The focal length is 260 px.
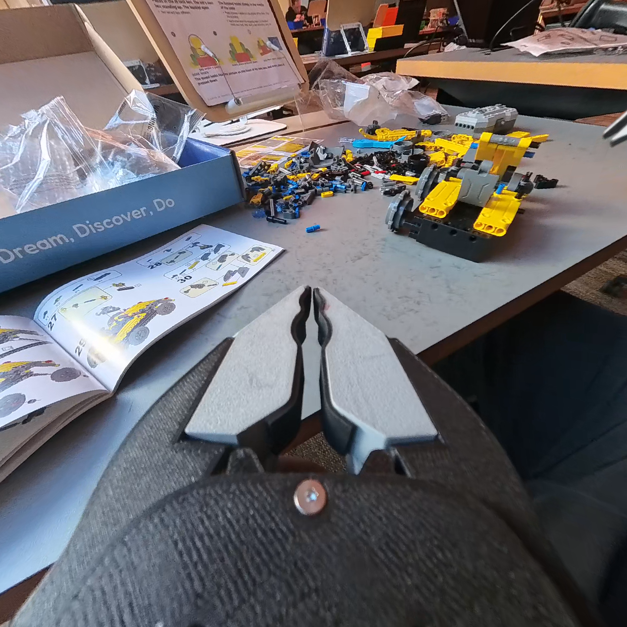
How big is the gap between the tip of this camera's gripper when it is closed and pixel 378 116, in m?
0.585

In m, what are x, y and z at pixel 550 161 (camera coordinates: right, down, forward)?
(0.338, -0.217, 0.375)

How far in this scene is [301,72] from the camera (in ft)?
1.968

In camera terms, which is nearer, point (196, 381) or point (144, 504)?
point (144, 504)

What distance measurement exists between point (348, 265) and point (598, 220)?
256mm

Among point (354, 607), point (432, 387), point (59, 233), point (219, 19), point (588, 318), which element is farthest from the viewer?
point (219, 19)

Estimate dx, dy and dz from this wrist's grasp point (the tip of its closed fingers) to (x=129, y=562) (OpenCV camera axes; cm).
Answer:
(-2.9, 5.5, -11.0)

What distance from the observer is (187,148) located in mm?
385

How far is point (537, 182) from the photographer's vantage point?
0.316m

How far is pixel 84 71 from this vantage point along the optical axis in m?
0.442

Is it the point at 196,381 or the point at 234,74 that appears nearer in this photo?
the point at 196,381

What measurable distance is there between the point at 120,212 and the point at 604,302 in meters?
1.540

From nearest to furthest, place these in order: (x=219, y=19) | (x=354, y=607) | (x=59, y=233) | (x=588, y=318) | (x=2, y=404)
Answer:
1. (x=354, y=607)
2. (x=2, y=404)
3. (x=59, y=233)
4. (x=588, y=318)
5. (x=219, y=19)

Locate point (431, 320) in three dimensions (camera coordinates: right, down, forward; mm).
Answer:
(86, 5, 191)

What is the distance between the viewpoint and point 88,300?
0.692 feet

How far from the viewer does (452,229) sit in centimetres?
22.5

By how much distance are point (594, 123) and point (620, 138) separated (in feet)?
1.258

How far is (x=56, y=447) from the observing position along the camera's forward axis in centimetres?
14.7

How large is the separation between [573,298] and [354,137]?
46.1 centimetres

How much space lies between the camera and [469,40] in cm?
73.0

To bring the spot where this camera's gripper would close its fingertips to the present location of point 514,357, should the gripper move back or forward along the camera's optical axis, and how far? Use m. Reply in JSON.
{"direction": "forward", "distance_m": 0.167}

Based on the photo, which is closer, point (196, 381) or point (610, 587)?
point (196, 381)

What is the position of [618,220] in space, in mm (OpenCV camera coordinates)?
(300, -91, 259)

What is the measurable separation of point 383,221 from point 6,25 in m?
0.642

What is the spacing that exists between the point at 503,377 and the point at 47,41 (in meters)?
0.844

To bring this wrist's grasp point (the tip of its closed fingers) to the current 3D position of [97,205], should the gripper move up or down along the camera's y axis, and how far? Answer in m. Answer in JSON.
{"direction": "up", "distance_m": 0.085}

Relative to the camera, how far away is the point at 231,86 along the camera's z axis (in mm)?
478
